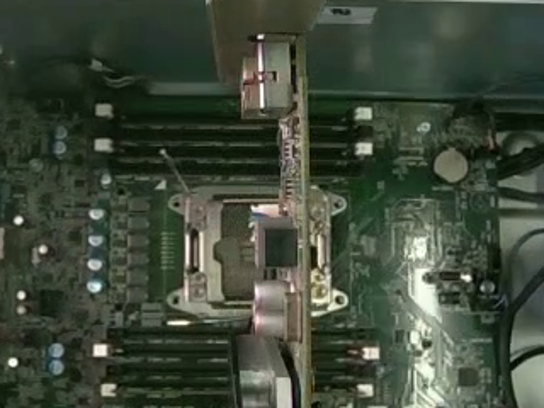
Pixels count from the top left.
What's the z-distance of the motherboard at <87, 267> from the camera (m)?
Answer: Estimated at 0.376 m.
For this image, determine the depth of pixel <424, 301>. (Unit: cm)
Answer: Depth: 39.1 cm.
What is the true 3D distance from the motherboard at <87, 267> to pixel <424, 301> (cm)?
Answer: Estimated: 19.5 cm.
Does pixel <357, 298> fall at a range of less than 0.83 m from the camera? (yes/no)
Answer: Yes.
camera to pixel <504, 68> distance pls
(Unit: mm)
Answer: About 355 mm from the camera.
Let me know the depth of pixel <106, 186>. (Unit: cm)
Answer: It's about 38.3 cm away.
